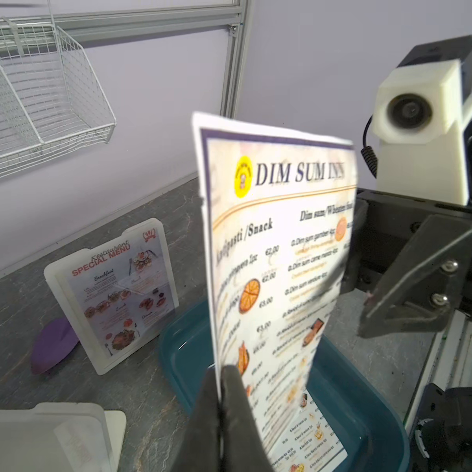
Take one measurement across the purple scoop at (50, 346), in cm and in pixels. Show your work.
True size ≈ 6.5 cm
Opposite edges: (39, 332), (61, 360)
Apparent size = √((61 − 39)² + (360 − 332)²) = 36 px
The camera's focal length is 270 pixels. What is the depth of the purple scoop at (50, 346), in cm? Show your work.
Depth = focal length × true size ÷ apparent size = 270 × 6.5 ÷ 36 = 48.8 cm
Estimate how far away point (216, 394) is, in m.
0.078
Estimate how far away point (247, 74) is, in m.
0.745
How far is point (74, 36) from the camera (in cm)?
43.4
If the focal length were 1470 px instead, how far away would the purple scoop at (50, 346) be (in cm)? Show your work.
Depth = focal length × true size ÷ apparent size = 1470 × 6.5 ÷ 36 = 265.4 cm
